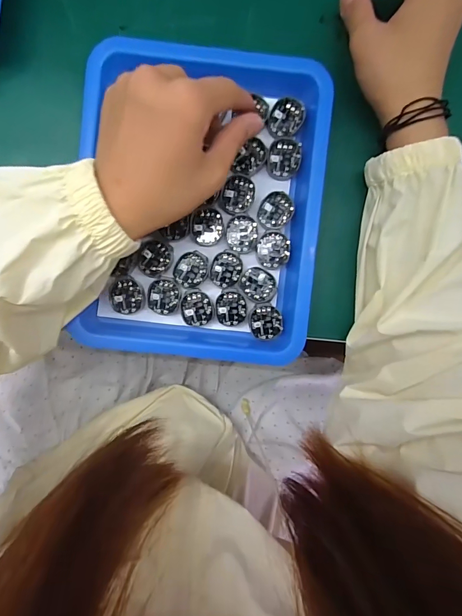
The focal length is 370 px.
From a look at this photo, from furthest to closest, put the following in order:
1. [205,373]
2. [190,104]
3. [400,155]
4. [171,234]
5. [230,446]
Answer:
[205,373]
[230,446]
[171,234]
[400,155]
[190,104]

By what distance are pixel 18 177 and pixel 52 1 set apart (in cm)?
17.3

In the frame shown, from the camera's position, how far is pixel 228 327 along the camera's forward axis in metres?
0.283

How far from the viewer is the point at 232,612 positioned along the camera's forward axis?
0.213 m

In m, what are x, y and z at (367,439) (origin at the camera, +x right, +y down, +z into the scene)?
(0.096, 0.092, 0.256)

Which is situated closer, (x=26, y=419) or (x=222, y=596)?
(x=222, y=596)

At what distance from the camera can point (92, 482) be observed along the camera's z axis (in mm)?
185

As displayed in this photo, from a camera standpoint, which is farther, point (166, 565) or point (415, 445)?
point (415, 445)

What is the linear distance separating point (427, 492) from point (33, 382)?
0.390 m

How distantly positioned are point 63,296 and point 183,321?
0.091 m

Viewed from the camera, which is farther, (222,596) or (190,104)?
(222,596)

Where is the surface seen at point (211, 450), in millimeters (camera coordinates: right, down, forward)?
(-20, 148, 381)

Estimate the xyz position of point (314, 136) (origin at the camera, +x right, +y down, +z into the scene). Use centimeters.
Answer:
(6.0, -12.4, 26.4)

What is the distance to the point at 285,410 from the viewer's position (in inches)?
17.91

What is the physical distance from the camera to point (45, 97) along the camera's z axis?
11.79 inches

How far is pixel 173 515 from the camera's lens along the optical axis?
0.804 feet

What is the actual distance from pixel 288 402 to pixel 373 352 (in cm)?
20.0

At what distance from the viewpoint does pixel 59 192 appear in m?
0.204

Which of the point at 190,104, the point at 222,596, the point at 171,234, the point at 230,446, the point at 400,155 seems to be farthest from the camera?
the point at 230,446

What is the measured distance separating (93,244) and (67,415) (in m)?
0.276

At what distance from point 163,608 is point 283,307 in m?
0.206

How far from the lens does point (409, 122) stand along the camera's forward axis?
0.793ft

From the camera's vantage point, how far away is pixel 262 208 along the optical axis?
0.914 feet
